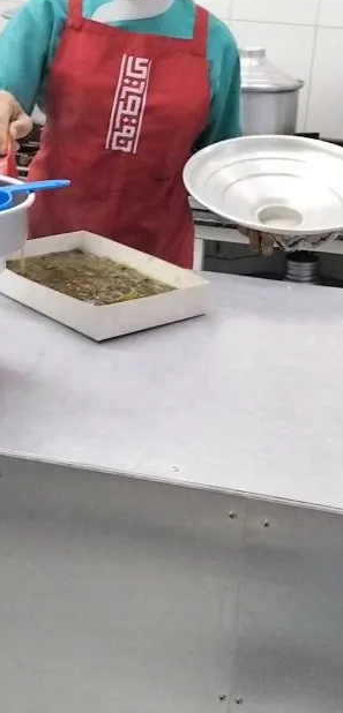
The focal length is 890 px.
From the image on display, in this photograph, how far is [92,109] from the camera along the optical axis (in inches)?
48.0

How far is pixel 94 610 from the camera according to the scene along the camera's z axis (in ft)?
2.34

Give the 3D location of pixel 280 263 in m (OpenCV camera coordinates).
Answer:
(0.24, -0.21, 1.99)

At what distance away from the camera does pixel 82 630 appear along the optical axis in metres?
0.72

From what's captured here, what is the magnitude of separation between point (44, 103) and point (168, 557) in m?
0.79

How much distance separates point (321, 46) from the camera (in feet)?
6.23

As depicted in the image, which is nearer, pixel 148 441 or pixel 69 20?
pixel 148 441

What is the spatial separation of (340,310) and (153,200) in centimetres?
39

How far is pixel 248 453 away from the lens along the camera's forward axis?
70cm

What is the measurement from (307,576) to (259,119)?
1.18 meters

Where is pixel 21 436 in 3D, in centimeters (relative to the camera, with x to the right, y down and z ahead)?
(-12, 6, 71)

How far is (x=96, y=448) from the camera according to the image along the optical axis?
0.70m

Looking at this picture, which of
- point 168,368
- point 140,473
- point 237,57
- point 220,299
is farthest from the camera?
point 237,57

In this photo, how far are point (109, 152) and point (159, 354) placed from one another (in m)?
0.47

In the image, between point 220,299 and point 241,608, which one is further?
point 220,299

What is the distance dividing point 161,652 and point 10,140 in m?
0.55

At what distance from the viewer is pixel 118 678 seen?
72 cm

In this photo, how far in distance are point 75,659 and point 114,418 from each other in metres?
0.20

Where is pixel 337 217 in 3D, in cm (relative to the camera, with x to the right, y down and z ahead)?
(20, -17, 107)

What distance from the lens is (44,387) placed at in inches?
31.1

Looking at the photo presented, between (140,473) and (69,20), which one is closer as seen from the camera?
(140,473)

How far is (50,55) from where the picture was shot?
1.20 m

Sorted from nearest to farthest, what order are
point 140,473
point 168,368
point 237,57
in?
point 140,473
point 168,368
point 237,57
